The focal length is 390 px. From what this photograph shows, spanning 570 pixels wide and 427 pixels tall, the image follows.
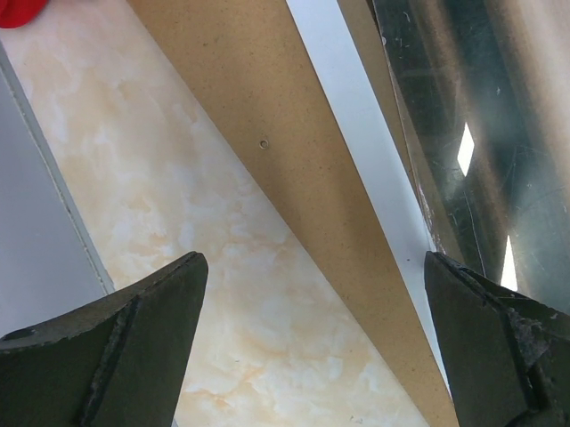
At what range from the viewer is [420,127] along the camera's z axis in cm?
13.6

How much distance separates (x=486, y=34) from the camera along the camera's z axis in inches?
4.78

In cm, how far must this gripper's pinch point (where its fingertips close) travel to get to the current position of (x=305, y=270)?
1.9

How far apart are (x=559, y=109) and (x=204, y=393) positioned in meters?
0.204

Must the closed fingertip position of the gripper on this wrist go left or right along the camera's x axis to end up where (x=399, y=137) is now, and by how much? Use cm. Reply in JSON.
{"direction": "right", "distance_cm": 3.0}

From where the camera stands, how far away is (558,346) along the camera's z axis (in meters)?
0.065

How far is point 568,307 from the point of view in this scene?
133 mm

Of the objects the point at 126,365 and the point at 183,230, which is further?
the point at 183,230

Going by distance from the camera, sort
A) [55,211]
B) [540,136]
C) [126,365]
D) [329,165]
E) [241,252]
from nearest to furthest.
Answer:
[126,365], [540,136], [329,165], [241,252], [55,211]

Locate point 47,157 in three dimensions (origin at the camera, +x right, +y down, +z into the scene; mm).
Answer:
(-119, -28, 202)

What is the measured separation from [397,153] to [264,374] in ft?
0.404

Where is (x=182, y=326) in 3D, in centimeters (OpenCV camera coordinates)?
(-3.3, 3.7, 12.7)

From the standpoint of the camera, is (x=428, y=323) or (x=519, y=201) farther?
(x=428, y=323)

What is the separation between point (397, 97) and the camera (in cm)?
13.6

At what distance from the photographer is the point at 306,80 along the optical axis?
0.480 ft

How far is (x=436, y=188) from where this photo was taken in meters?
0.140

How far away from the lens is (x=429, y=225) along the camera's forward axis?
0.144 metres

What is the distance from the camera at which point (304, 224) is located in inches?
6.37

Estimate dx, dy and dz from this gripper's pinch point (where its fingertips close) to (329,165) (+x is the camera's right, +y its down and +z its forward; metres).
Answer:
(0.006, -0.038, 0.003)

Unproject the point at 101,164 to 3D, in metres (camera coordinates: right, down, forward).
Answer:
(-0.087, -0.024, 0.190)

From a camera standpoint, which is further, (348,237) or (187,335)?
(348,237)

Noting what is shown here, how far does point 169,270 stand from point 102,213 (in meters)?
0.091

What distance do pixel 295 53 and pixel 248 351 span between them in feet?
0.448

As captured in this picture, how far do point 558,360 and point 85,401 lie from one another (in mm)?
88

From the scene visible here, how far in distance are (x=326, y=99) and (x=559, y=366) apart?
0.370ft

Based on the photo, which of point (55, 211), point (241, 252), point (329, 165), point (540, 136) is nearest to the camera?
point (540, 136)

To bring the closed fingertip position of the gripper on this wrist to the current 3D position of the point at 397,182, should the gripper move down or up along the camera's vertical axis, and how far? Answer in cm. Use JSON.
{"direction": "up", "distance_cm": 3.1}
